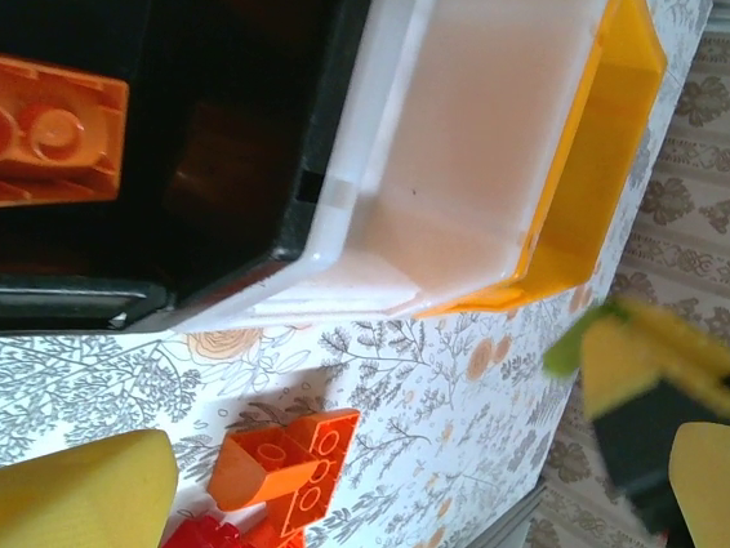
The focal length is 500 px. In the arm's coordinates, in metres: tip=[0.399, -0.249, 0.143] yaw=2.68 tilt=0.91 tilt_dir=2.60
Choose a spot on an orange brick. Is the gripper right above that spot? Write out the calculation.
Orange brick: at (54, 136)
Where the gripper would land: (207, 317)
Error right in the image: about -0.011 m
Error up in the image: about 0.047 m
Image right, in the arm's axes = (cos(yaw), sin(yaw)) = (cos(2.68), sin(2.68)) = (-0.895, 0.445)
Image up, in the arm's axes = (-sin(yaw), cos(yaw)) = (-0.445, -0.895)
Move = error right * image right + error up * image up = -0.011 * (-0.895, 0.445) + 0.047 * (-0.445, -0.895) = (-0.011, -0.047) m
New position = tip + move = (0.399, -0.249) + (-0.011, -0.047) = (0.388, -0.296) m
Distance to move = sqrt((-0.011)^2 + (-0.047)^2) = 0.048 m
Lined up (within 0.02 m)? 0.048 >= 0.02, so no
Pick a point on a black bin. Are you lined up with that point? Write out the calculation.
Black bin: at (243, 110)
Where the gripper would land: (207, 317)
Error right in the image: about 0.019 m
Error up in the image: about 0.051 m
Image right, in the arm's axes = (cos(yaw), sin(yaw)) = (cos(2.68), sin(2.68)) = (-0.895, 0.445)
Image up, in the arm's axes = (-sin(yaw), cos(yaw)) = (-0.445, -0.895)
Move = error right * image right + error up * image up = 0.019 * (-0.895, 0.445) + 0.051 * (-0.445, -0.895) = (-0.040, -0.037) m
New position = tip + move = (0.399, -0.249) + (-0.040, -0.037) = (0.359, -0.286) m
Distance to move = sqrt((-0.040)^2 + (-0.037)^2) = 0.054 m
Lined up (within 0.02 m)? 0.054 >= 0.02, so no
